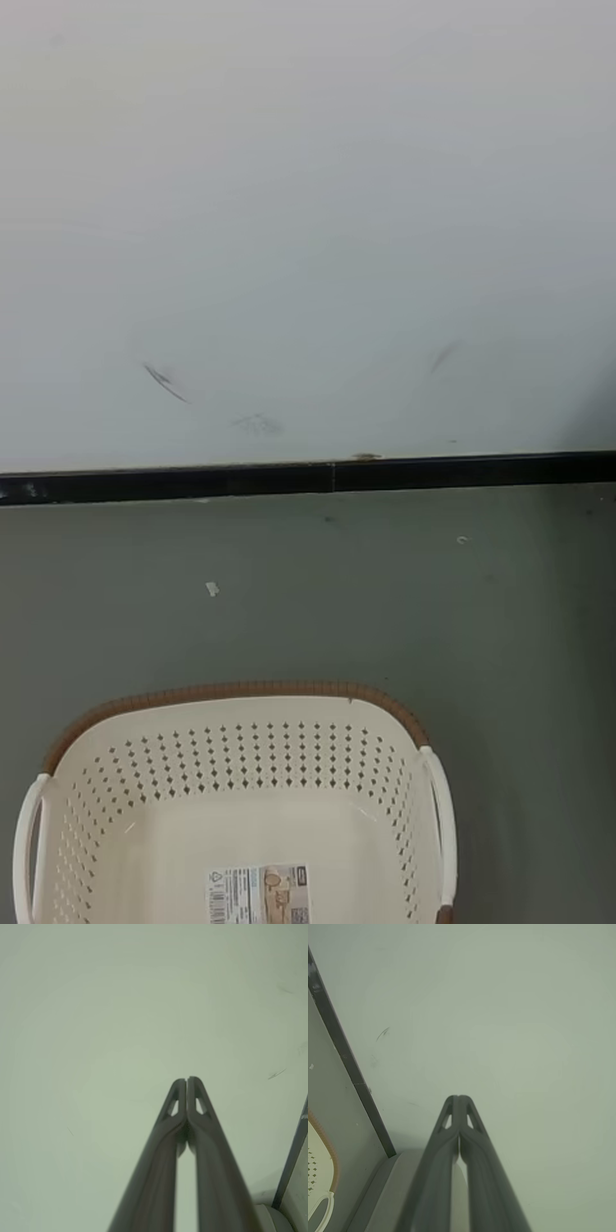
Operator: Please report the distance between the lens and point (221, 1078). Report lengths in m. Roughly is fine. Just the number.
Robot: 0.65
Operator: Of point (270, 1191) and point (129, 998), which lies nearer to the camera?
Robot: point (129, 998)
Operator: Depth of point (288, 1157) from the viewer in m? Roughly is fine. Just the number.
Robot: 0.91
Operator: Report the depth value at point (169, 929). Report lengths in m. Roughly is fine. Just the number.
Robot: 0.43
